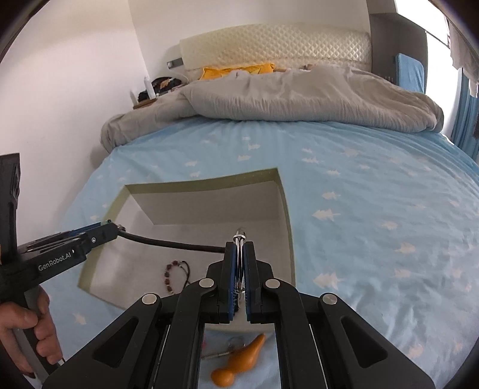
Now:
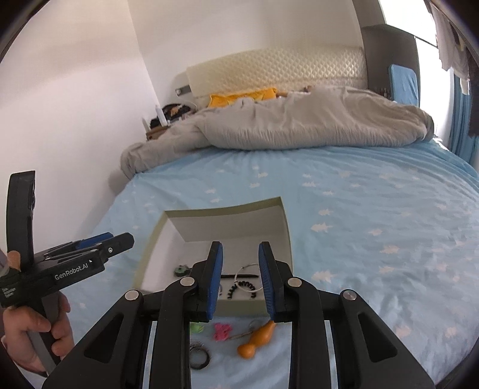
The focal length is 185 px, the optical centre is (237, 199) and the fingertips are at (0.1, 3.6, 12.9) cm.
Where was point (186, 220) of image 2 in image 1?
[151, 197]
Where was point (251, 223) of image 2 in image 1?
[236, 204]
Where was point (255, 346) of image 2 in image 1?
[235, 372]
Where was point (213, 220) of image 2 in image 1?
[185, 197]
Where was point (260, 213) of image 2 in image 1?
[250, 190]
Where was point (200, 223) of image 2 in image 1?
[171, 201]
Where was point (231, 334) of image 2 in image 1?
[205, 352]
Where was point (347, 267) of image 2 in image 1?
[357, 268]
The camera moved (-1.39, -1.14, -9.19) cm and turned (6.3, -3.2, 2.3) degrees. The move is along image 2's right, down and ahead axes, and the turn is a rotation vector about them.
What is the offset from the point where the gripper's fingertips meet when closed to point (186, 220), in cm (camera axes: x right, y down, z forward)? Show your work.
Match in image 1: (151, 197)
Lens distortion: too large to triangulate
Estimated depth ~ 37.0 cm
Right of the camera ~ -10.7 cm
Down from the camera ~ 4.4 cm
From the fingertips = (right, down, depth) - fingertips = (-10.7, 4.4, 37.0) - (0.1, 3.6, 12.9) = (-10.8, 0.8, 24.1) cm
Would the fingertips close on that exact spot? no
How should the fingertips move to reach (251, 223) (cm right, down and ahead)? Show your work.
Match in image 1: (236, 204)
Lens distortion: small
With the camera's turn undone = (236, 204) rotated by (-6.3, 3.2, -2.3) degrees = (247, 224)
Shift in x = 247 - 251 = -4 px, too small to triangulate
Estimated depth ~ 35.9 cm
Right of the camera = (x - centre x) * depth / focal length = (251 - 237) * 35.9 / 185 = 2.7 cm
Down from the camera = (y - centre y) * depth / focal length = (223 - 199) * 35.9 / 185 = 4.7 cm
From the fingertips = (right, down, depth) - fingertips = (2.7, 4.7, 35.9) - (0.1, 3.6, 12.9) = (2.6, 1.1, 23.0) cm
Would the fingertips close on that exact spot? no
